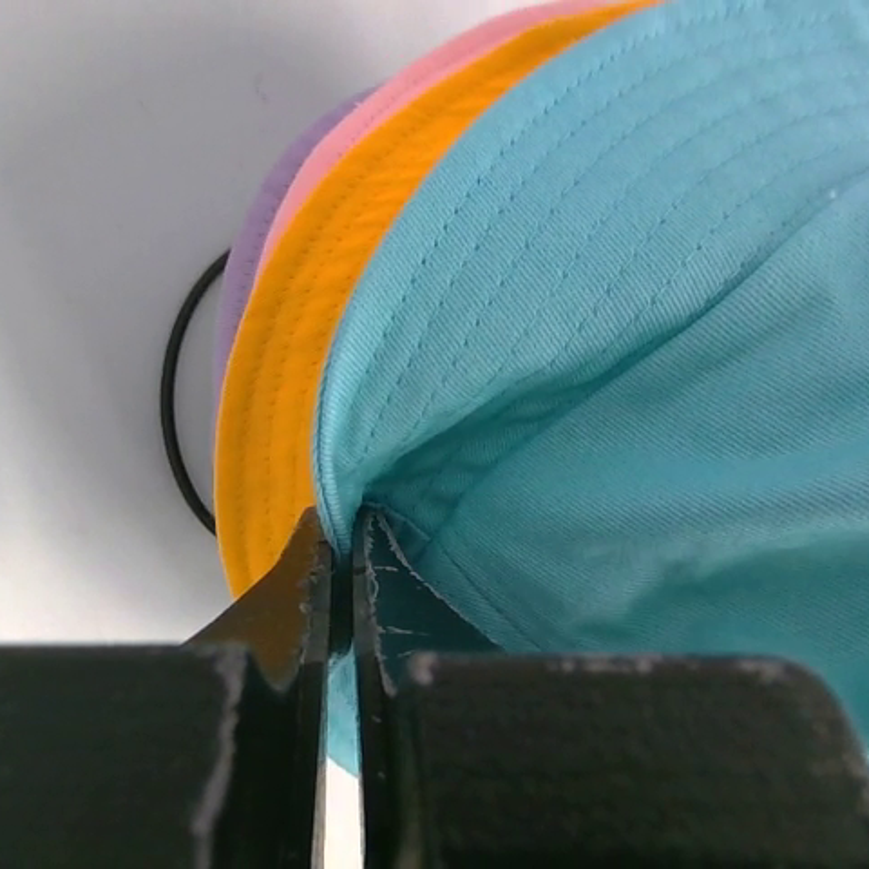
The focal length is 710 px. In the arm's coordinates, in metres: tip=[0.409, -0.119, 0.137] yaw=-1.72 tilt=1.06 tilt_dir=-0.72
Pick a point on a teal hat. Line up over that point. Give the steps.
Teal hat: at (625, 375)
Spot straight below the gripper: (87, 463)
Offset right in the image ≈ 0.062 m
Offset up in the image ≈ 0.029 m
Image right, in the arm's axes = (cos(yaw), sin(yaw)) = (cos(-1.72), sin(-1.72)) = (-0.149, -0.989)
Image up, in the arm's axes = (-sin(yaw), cos(yaw)) = (0.989, -0.149)
Move = offset right * image right + offset up * image up = 0.062 * (-0.149, -0.989) + 0.029 * (0.989, -0.149) = (0.019, -0.066) m
Target = tip + move = (0.409, -0.119) + (0.019, -0.066) = (0.428, -0.185) m
Length of the move = sqrt(0.019^2 + (-0.066)^2) = 0.069 m
Lined up already (within 0.02 m)? 0.069 >= 0.02, so no
